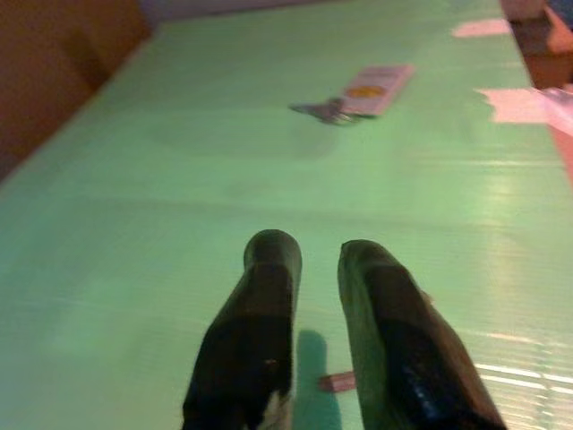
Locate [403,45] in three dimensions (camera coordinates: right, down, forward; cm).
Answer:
(11.4, -18.5, 38.0)

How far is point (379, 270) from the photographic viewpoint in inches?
3.02

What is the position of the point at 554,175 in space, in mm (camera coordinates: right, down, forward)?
(159, -27, 221)

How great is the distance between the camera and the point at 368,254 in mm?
87

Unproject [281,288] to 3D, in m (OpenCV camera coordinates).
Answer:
(-0.003, 0.014, 0.071)

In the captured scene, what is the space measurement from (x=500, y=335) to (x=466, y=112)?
0.183m

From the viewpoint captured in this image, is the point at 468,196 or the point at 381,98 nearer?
the point at 468,196

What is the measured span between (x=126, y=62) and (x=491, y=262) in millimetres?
574

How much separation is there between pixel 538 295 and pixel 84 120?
45.3cm

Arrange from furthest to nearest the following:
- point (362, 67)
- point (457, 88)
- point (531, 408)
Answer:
1. point (362, 67)
2. point (457, 88)
3. point (531, 408)

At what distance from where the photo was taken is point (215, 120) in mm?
345

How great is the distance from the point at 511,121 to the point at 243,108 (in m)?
0.227

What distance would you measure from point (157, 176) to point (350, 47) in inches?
10.12

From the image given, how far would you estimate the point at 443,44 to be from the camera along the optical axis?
366 millimetres

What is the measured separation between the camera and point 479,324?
0.168 m

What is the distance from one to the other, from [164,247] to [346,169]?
138mm

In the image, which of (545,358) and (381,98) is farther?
(381,98)

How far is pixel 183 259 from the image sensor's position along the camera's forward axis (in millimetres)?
232

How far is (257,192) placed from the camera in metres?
0.261

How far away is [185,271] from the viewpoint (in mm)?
224

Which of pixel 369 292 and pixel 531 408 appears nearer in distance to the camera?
pixel 369 292

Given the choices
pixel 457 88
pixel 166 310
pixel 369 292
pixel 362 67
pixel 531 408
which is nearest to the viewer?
pixel 369 292

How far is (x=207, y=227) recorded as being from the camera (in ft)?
0.810
